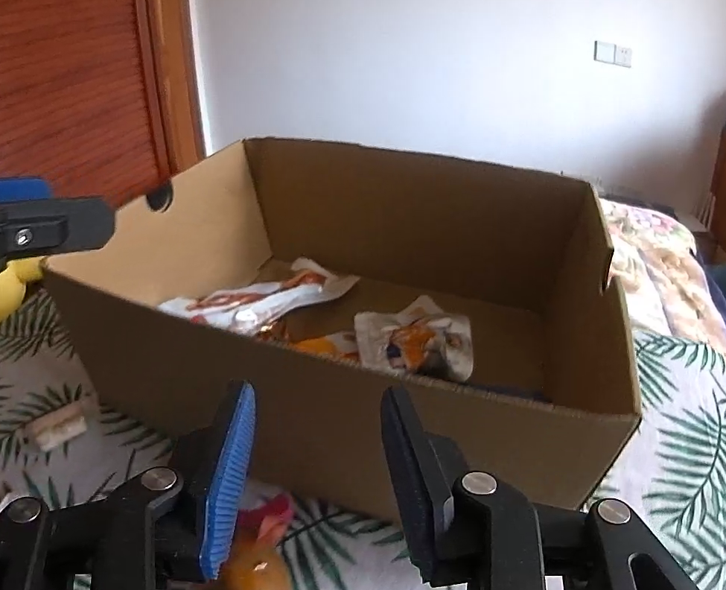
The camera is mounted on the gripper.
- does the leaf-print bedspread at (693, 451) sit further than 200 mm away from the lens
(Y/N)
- Y.
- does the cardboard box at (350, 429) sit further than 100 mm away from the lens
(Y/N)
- Y.
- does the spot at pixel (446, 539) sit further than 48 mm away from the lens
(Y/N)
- Y.
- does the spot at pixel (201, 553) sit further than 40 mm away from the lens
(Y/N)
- Y.
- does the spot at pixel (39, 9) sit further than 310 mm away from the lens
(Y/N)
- Y.
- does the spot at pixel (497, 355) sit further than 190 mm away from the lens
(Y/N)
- Y.
